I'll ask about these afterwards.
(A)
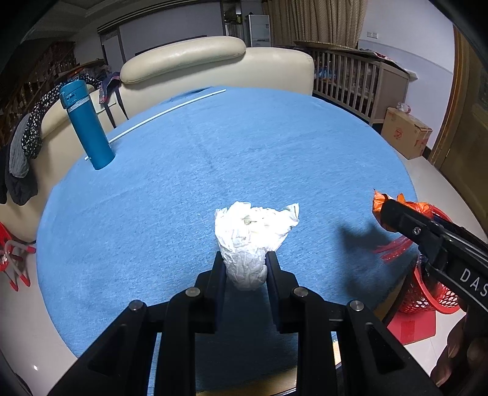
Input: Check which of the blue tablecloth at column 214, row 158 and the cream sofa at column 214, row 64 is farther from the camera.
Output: I think the cream sofa.
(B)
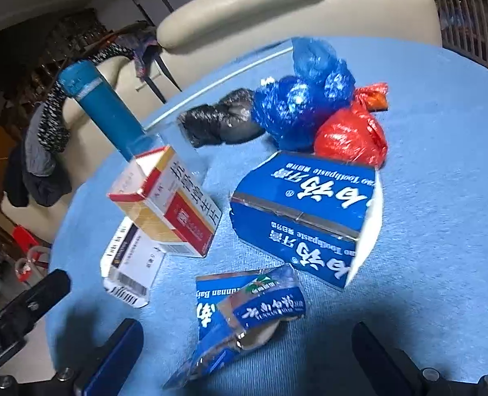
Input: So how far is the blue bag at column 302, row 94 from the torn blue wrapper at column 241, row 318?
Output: 0.176 meters
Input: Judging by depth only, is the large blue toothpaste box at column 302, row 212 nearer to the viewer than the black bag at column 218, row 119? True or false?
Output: true
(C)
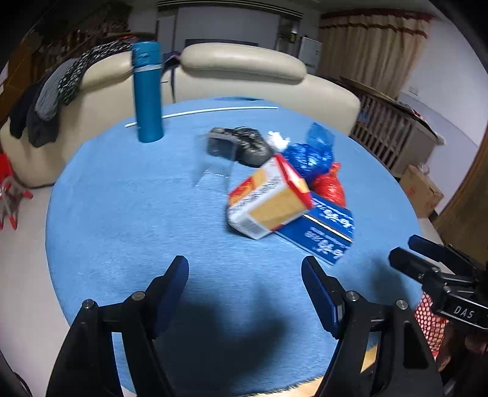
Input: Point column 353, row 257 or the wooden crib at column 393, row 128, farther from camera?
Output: The wooden crib at column 393, row 128 is more distant.
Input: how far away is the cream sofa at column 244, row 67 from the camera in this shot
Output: It's 0.573 meters away.
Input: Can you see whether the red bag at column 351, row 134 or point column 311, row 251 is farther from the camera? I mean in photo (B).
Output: The red bag at column 351, row 134 sits farther back.
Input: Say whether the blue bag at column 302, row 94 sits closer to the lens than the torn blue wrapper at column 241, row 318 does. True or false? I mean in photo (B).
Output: false
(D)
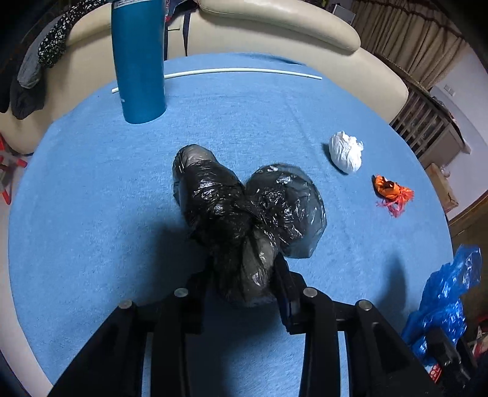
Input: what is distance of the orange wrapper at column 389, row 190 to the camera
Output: Close to 0.161 meters.
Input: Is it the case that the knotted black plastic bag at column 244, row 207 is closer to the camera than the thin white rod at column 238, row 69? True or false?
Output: true
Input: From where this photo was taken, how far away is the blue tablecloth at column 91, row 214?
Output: 0.100 meters or so.
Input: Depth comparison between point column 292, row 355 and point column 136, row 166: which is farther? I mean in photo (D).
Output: That's point column 136, row 166.
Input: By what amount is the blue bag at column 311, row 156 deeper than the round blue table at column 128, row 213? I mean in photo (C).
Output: 0.045 meters behind.
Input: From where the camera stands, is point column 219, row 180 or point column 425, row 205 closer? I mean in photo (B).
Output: Should be point column 425, row 205.
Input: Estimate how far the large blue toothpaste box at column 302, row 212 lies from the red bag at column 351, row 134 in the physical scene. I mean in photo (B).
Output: Just about 0.075 meters.
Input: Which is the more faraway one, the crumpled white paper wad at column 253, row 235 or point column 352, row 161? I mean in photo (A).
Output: Point column 352, row 161 is the more distant one.
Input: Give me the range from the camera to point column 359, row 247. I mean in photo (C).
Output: Looks like 0.236 meters.
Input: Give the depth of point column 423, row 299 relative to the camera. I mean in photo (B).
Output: I'd estimate 0.106 meters.
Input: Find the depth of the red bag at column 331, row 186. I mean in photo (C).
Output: Approximately 0.250 meters.
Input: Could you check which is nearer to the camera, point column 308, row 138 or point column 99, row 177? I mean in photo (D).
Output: Point column 99, row 177 is closest.
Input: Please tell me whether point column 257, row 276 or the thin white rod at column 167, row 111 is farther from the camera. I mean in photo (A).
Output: It would be the thin white rod at column 167, row 111.
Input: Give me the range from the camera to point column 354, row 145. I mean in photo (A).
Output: Around 0.308 meters.
